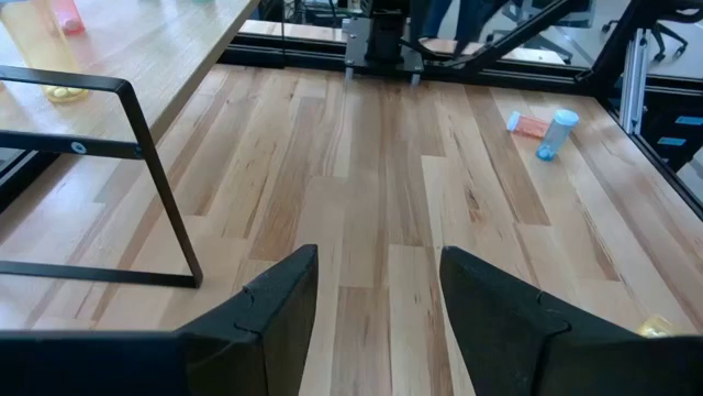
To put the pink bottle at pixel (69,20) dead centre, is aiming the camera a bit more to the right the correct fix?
no

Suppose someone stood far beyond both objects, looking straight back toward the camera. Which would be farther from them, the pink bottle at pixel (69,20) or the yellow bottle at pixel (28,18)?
the yellow bottle

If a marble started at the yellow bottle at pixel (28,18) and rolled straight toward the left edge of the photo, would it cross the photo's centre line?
no

